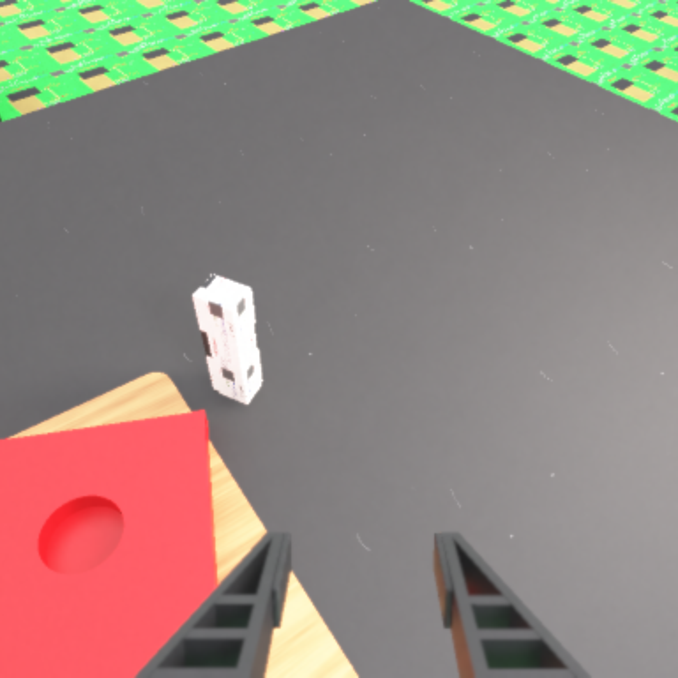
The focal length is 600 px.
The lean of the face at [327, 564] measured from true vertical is 90°.
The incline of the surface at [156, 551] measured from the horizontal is 0°.
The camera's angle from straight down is 41°.
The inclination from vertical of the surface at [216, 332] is 0°.
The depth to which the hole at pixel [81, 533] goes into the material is 13 mm.
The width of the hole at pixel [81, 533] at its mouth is 40 mm.
